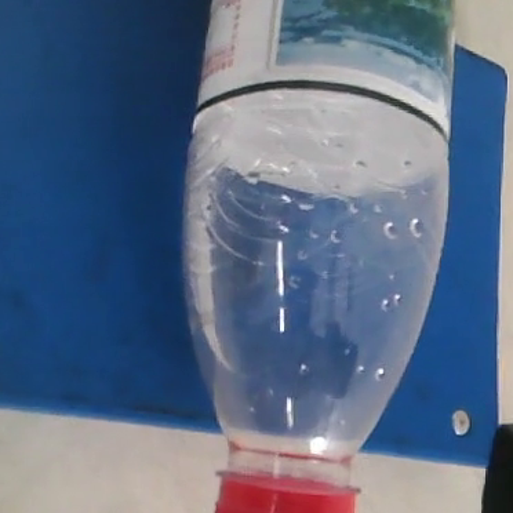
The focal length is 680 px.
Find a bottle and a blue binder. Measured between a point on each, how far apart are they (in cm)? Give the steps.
Bottle: pixel (317, 193), depth ~ 14.6 cm
Blue binder: pixel (44, 246), depth ~ 17.0 cm
Offset across the image ~ 6.6 cm
Depth offset = 17.0 - 14.6 = 2.4 cm
Straight-line distance = sqrt(offset across the image**2 + depth offset**2) = sqrt(6.6**2 + 2.4**2) = 7.0 cm
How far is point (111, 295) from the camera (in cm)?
17.6
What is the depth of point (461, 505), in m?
0.252
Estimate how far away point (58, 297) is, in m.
0.169
